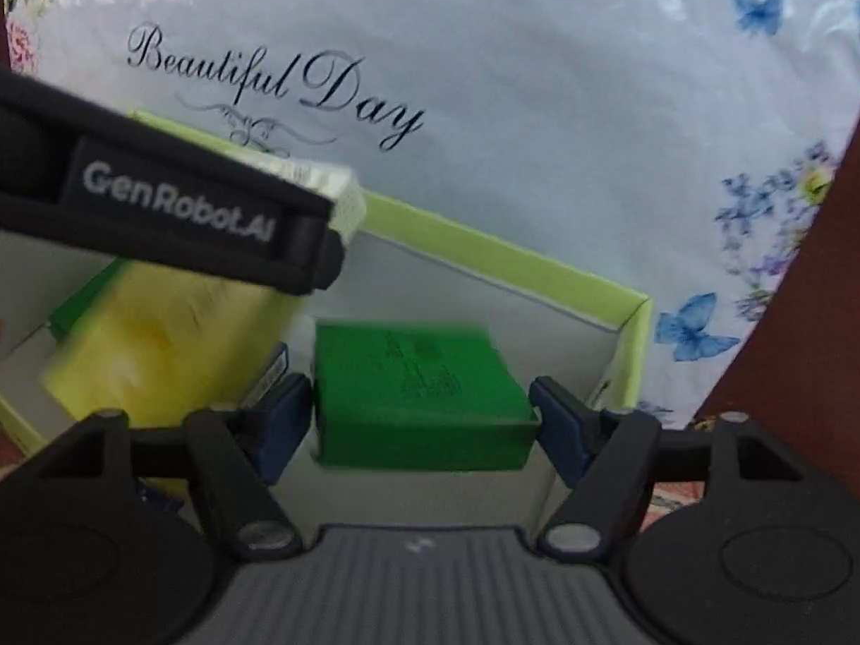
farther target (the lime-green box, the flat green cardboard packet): the lime-green box
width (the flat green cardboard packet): 51mm
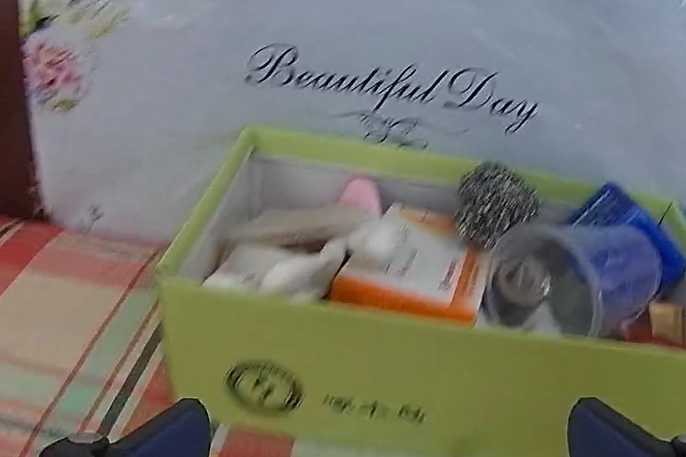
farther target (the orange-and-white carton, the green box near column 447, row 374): the orange-and-white carton
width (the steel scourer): 47mm
